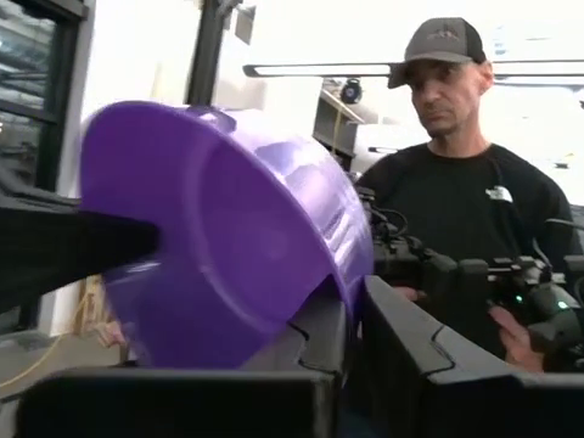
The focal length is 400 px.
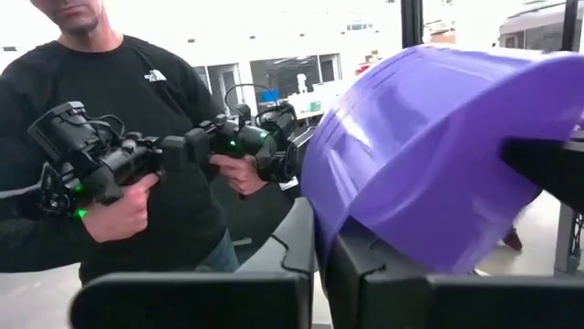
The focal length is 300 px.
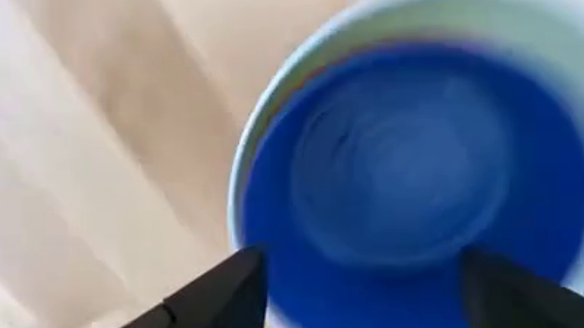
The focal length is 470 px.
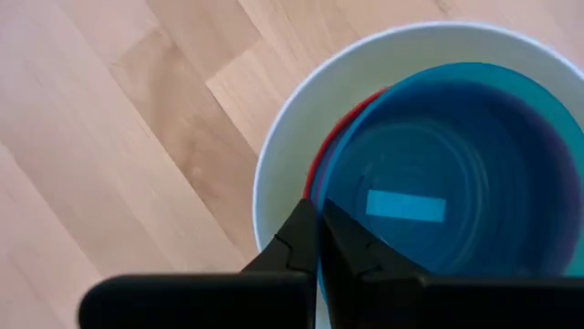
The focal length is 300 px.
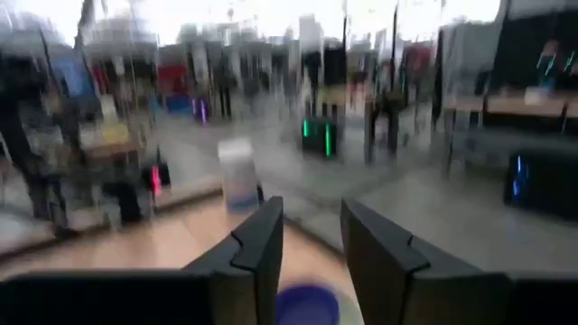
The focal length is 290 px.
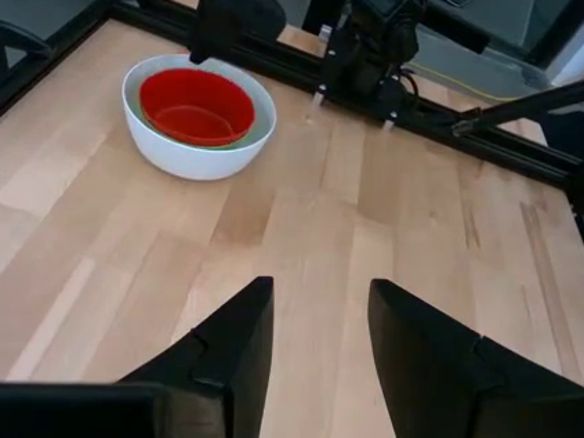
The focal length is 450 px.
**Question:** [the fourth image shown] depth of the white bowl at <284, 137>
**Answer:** About 12.8 cm.

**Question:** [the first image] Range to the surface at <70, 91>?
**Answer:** About 312.2 cm.

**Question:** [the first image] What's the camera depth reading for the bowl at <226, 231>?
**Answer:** Depth: 16.8 cm.

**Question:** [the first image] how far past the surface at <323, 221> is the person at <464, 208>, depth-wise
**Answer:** I'd say 65.9 cm.

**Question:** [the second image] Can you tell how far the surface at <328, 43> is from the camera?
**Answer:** Roughly 475.9 cm from the viewpoint.

